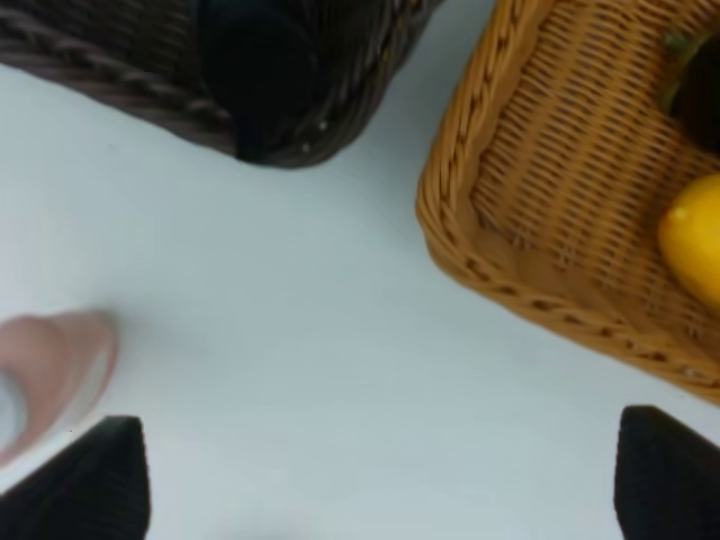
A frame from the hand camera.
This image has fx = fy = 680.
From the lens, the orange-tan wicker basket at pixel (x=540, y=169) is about 325 millimetres away.
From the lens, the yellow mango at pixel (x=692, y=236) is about 288 millimetres away.
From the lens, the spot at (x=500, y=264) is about 268 millimetres away.
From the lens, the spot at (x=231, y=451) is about 318 millimetres away.
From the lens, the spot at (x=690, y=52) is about 317 millimetres away.
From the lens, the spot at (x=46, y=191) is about 311 millimetres away.
